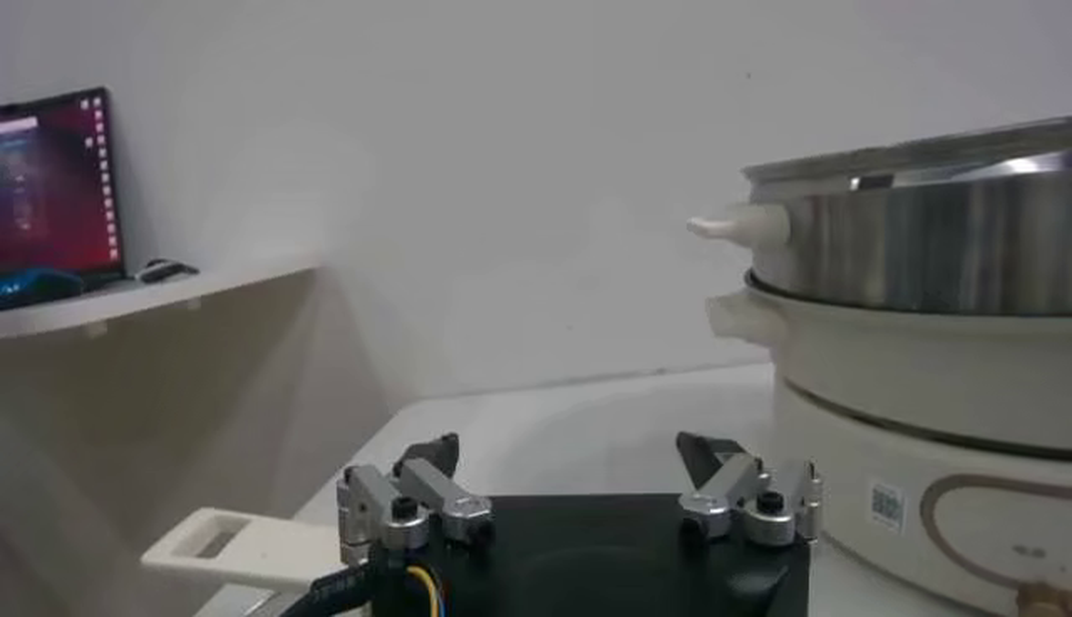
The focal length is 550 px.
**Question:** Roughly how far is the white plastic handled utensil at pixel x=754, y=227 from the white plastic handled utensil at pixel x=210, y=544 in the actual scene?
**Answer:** 328 mm

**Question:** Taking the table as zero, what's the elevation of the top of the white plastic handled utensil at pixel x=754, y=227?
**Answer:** 205 mm

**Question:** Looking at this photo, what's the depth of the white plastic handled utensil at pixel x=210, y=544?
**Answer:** 275 mm

